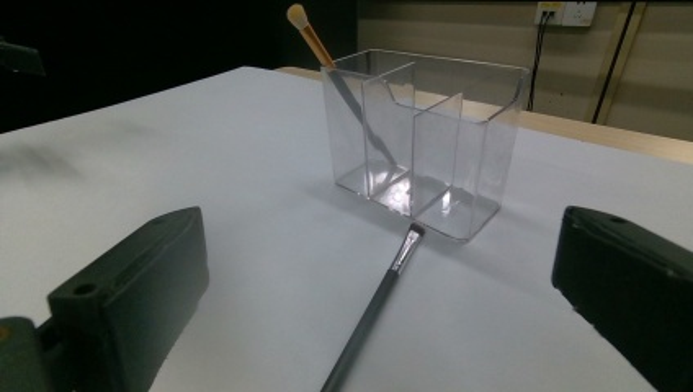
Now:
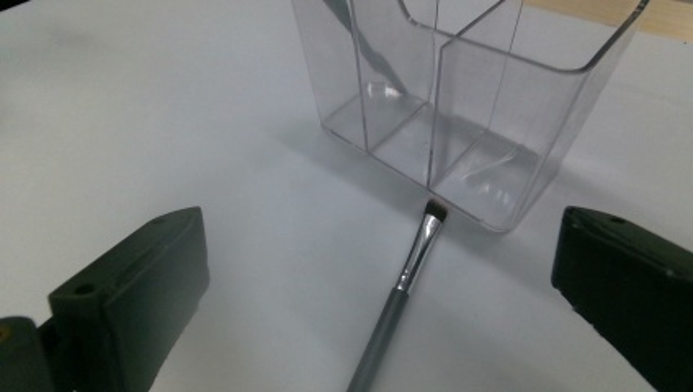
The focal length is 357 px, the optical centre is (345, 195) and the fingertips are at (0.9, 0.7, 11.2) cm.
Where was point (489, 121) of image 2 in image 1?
[452, 180]
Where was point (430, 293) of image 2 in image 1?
[413, 280]
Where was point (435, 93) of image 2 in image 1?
[413, 153]
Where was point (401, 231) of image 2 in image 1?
[391, 243]
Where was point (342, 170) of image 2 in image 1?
[348, 211]
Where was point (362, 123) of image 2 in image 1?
[365, 180]
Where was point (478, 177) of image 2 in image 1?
[444, 211]
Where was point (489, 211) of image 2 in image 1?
[454, 230]
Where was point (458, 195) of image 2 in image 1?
[432, 221]
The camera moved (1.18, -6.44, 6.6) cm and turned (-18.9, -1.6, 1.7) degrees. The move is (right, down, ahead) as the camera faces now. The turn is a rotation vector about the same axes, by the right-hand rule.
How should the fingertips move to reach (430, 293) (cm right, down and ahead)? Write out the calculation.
In image 1: (413, 280)
Lens distortion: small
Without the rotation = (413, 280) rotated by (18.9, 1.6, -1.7) degrees = (423, 159)
Parallax in y = 159 - 293 = -134 px
Pixels from centre = 159 - 195 = -36 px
Depth = (focal length * move down - pixels from centre * move ahead) / parallax = (357 * (-6.44) - (-36) * 6.6) / (-134) = (-2299.08 - (-237.6)) / (-134) = -2061.48 / (-134) = 15.4 cm
Right of the camera = (x - centre x) * depth / focal length = (430 - 345) * 15.4 / 357 = 3.7 cm
Down from the camera = (y - centre y) * depth / focal length = (293 - 195) * 15.4 / 357 = 4.2 cm
From the fingertips = (right, down, depth) - fingertips = (3.7, 4.2, 15.4) - (0.9, 0.7, 11.2) = (2.8, 3.5, 4.2) cm
Between the fingers? no
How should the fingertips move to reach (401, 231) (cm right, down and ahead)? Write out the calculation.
In image 1: (391, 243)
Lens distortion: small
Without the rotation = (391, 243) rotated by (18.9, 1.6, -1.7) degrees = (401, 122)
Parallax in y = 122 - 231 = -109 px
Pixels from centre = 122 - 195 = -73 px
Depth = (focal length * move down - pixels from centre * move ahead) / parallax = (357 * (-6.44) - (-73) * 6.6) / (-109) = (-2299.08 - (-481.8)) / (-109) = -1817.28 / (-109) = 16.7 cm
Right of the camera = (x - centre x) * depth / focal length = (401 - 345) * 16.7 / 357 = 2.6 cm
Down from the camera = (y - centre y) * depth / focal length = (231 - 195) * 16.7 / 357 = 1.7 cm
From the fingertips = (right, down, depth) - fingertips = (2.6, 1.7, 16.7) - (0.9, 0.7, 11.2) = (1.7, 1.0, 5.5) cm
Between the fingers? no
